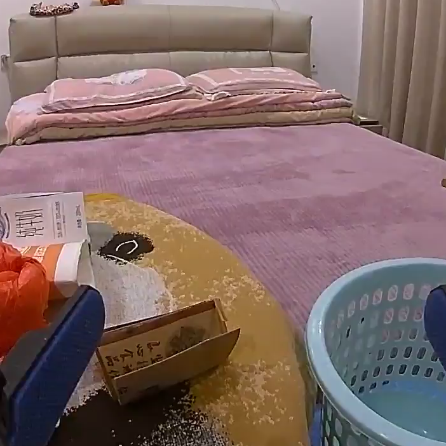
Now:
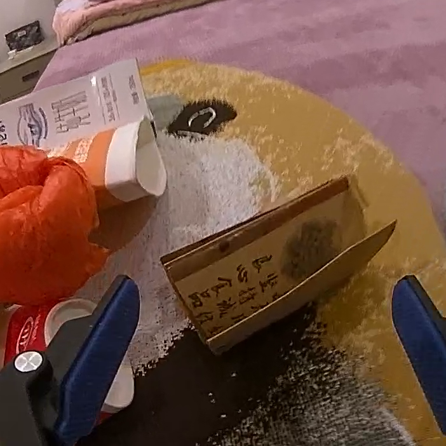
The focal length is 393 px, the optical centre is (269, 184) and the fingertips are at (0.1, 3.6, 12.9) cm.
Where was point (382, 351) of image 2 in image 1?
[233, 416]
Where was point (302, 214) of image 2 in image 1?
[181, 320]
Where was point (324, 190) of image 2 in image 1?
[198, 306]
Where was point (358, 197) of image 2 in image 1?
[220, 314]
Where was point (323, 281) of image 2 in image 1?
[192, 365]
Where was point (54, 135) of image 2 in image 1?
[15, 237]
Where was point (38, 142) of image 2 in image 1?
[0, 239]
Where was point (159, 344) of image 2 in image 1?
[79, 397]
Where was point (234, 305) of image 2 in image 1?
[133, 370]
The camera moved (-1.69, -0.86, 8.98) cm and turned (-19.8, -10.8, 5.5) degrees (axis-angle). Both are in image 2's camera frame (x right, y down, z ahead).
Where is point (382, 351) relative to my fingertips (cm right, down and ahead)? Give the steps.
Match in image 1: (233, 416)
Lens distortion: too large to triangulate
Estimated depth ≈ 14.6 cm
Right of the camera ≈ 4.6 cm
Down from the camera ≈ 6.9 cm
From the fingertips = (right, down, depth) - fingertips = (4.6, 6.9, 14.6) - (0.1, 3.6, 12.9) = (4.5, 3.3, 1.7) cm
Would closing now pinch that exact spot? no
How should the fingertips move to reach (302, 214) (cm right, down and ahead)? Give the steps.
Match in image 1: (181, 320)
Lens distortion: too large to triangulate
Estimated depth ≈ 14.8 cm
Right of the camera = (x - centre x) * depth / focal length = (302 - 269) * 14.8 / 393 = 1.2 cm
Down from the camera = (y - centre y) * depth / focal length = (214 - 184) * 14.8 / 393 = 1.1 cm
From the fingertips = (right, down, depth) - fingertips = (1.2, 1.1, 14.8) - (0.1, 3.6, 12.9) = (1.1, -2.5, 1.9) cm
Would closing now pinch that exact spot? no
